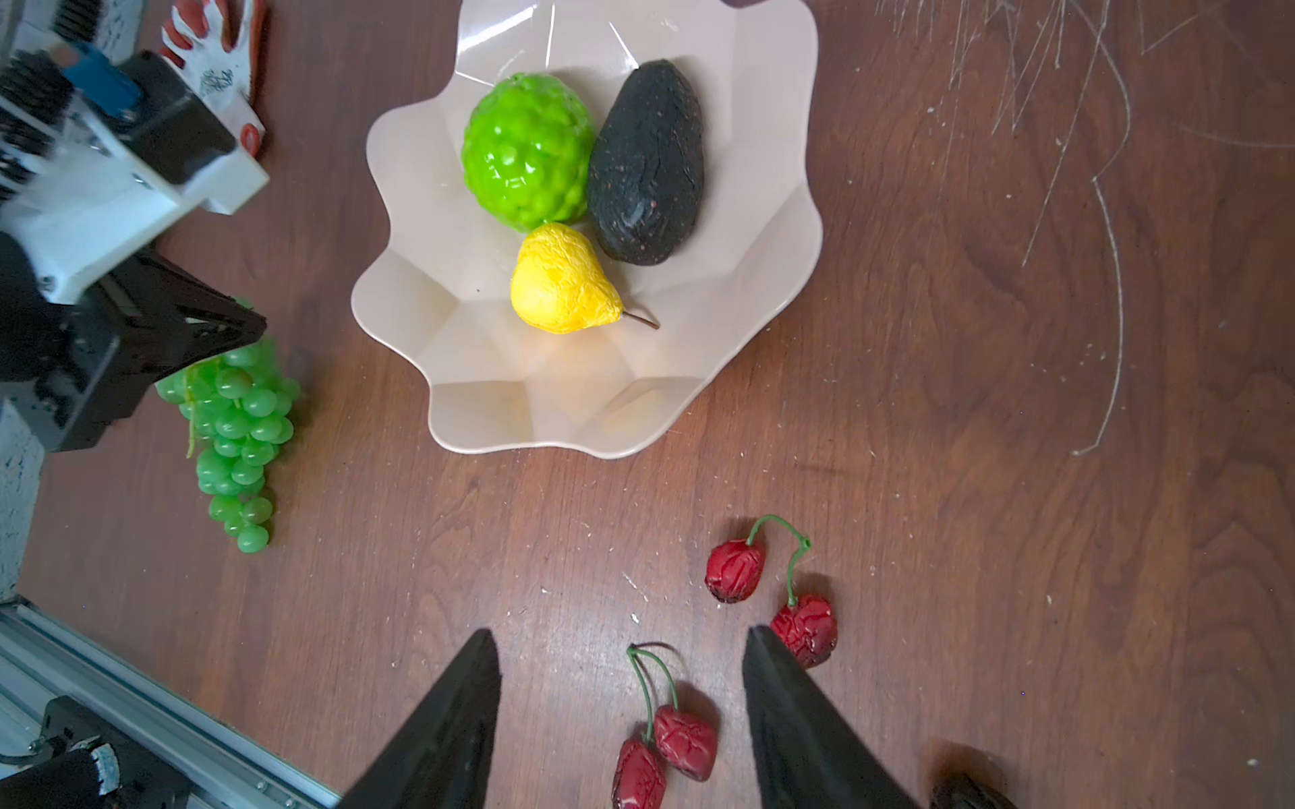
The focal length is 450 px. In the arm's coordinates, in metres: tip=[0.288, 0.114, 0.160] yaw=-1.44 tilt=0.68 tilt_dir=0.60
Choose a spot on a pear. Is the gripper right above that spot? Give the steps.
Pear: at (564, 293)
Spot straight below the gripper: (720, 534)
Offset right in the picture ≈ -0.066 m
Offset up in the picture ≈ 0.114 m
Picture right, in the arm's axes = (cos(yaw), sin(yaw)) = (cos(-1.44), sin(-1.44)) = (0.130, -0.991)
Picture up, in the arm's axes = (-sin(yaw), cos(yaw)) = (0.991, 0.130)
Move = offset right × picture right + offset up × picture up = -0.066 × (0.130, -0.991) + 0.114 × (0.991, 0.130) = (0.104, 0.080) m
Target = tip + move = (0.288, 0.114) + (0.104, 0.080) = (0.392, 0.194) m
Distance to move = √(0.104² + 0.080²) = 0.131 m
Lined up (within 0.02 m)? 0.131 ≥ 0.02, so no
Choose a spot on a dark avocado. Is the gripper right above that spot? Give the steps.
Dark avocado: at (645, 164)
Spot straight below the gripper: (720, 534)
Offset right in the picture ≈ -0.020 m
Offset up in the picture ≈ 0.162 m
Picture right, in the arm's axes = (cos(yaw), sin(yaw)) = (cos(-1.44), sin(-1.44)) = (0.130, -0.991)
Picture up, in the arm's axes = (-sin(yaw), cos(yaw)) = (0.991, 0.130)
Move = offset right × picture right + offset up × picture up = -0.020 × (0.130, -0.991) + 0.162 × (0.991, 0.130) = (0.158, 0.041) m
Target = tip + move = (0.288, 0.114) + (0.158, 0.041) = (0.446, 0.155) m
Distance to move = √(0.158² + 0.041²) = 0.163 m
Lined up (within 0.02 m)? 0.163 ≥ 0.02, so no
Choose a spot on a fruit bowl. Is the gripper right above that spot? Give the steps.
Fruit bowl: at (591, 392)
Spot straight below the gripper: (720, 534)
Offset right in the picture ≈ -0.063 m
Offset up in the picture ≈ 0.071 m
Picture right, in the arm's axes = (cos(yaw), sin(yaw)) = (cos(-1.44), sin(-1.44)) = (0.130, -0.991)
Picture up, in the arm's axes = (-sin(yaw), cos(yaw)) = (0.991, 0.130)
Move = offset right × picture right + offset up × picture up = -0.063 × (0.130, -0.991) + 0.071 × (0.991, 0.130) = (0.062, 0.072) m
Target = tip + move = (0.288, 0.114) + (0.062, 0.072) = (0.350, 0.186) m
Distance to move = √(0.062² + 0.072²) = 0.095 m
Lined up (within 0.02 m)? 0.095 ≥ 0.02, so no
